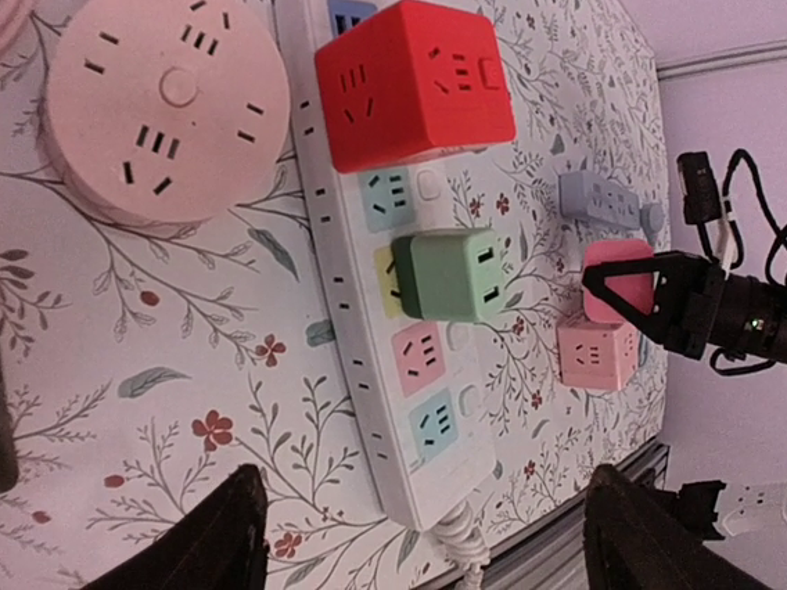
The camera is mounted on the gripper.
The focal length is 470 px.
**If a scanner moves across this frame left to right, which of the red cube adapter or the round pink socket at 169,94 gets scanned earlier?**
the round pink socket

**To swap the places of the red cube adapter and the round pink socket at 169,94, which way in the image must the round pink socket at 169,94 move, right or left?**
right

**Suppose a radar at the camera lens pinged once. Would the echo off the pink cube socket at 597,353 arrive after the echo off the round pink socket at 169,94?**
yes

